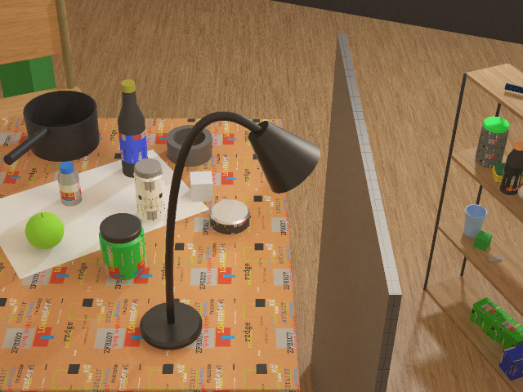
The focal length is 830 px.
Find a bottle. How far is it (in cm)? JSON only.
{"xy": [131, 130], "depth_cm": 183.0}
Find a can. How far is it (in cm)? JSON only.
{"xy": [230, 217], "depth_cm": 174.4}
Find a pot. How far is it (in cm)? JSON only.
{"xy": [63, 138], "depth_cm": 191.6}
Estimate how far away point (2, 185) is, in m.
1.876
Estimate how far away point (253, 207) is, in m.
1.831
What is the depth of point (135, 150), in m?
1.864
